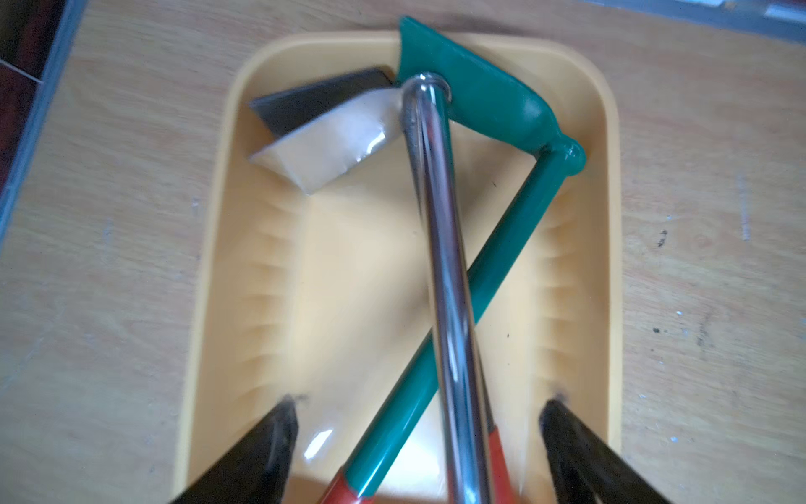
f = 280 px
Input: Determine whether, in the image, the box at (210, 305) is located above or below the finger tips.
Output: above
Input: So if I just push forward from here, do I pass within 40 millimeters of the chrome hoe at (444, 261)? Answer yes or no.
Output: yes
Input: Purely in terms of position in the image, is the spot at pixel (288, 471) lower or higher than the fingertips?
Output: lower
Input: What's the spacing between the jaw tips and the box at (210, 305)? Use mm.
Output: 148
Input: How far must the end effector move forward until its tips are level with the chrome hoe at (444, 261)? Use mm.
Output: 68
